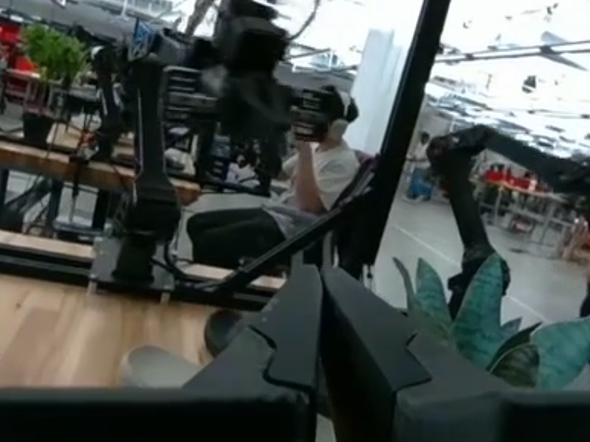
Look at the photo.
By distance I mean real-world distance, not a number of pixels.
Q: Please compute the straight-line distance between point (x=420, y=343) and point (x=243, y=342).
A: 25 mm
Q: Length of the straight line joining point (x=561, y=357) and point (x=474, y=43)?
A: 4828 mm
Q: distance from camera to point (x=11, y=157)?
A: 1592 mm
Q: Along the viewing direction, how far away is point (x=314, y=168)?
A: 2063 mm
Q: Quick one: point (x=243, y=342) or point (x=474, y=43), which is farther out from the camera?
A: point (x=474, y=43)
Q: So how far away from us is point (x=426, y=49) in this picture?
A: 763 mm
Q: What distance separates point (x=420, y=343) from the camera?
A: 71 mm
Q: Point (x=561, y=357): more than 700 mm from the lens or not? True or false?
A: false
